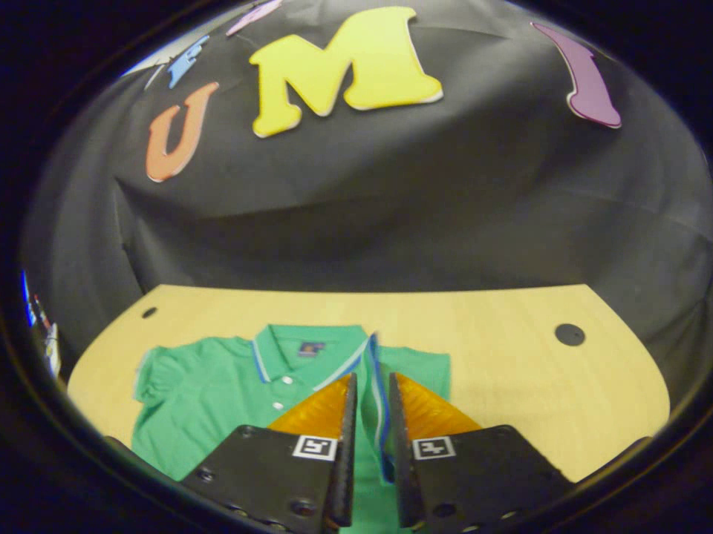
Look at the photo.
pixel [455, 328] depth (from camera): 32 centimetres
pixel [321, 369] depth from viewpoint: 27 centimetres
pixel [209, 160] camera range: 40 centimetres
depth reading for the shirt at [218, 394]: 23 centimetres
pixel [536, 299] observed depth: 34 centimetres
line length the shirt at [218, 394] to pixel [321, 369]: 15 centimetres
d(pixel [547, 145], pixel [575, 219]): 16 centimetres
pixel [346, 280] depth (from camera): 48 centimetres
